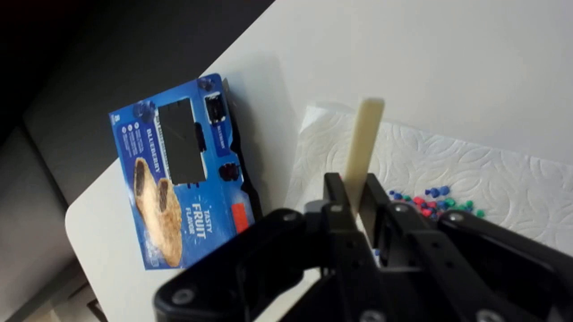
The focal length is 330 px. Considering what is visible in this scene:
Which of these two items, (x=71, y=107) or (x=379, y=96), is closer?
(x=379, y=96)

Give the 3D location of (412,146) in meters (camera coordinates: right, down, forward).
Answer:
(0.108, -0.014, 0.289)

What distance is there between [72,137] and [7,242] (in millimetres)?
481

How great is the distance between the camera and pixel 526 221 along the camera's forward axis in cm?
25.8

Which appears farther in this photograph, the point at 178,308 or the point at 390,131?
the point at 390,131

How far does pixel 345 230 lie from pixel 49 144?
38.94 inches

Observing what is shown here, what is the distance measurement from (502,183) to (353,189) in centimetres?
17.2

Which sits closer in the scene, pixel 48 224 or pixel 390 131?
pixel 390 131

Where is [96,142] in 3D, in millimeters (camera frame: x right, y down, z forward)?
(-448, -46, 766)

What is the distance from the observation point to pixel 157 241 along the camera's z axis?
377 millimetres

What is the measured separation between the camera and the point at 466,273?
86 mm

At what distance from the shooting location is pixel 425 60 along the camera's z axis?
277 mm

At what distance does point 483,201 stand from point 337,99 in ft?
0.500

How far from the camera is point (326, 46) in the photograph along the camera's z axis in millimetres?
313

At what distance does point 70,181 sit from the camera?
0.829 meters

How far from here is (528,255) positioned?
0.100 meters

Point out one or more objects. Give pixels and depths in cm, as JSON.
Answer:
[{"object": "pale spoon", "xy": [363, 138], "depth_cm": 14.6}]

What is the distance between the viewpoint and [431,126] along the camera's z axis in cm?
28.0
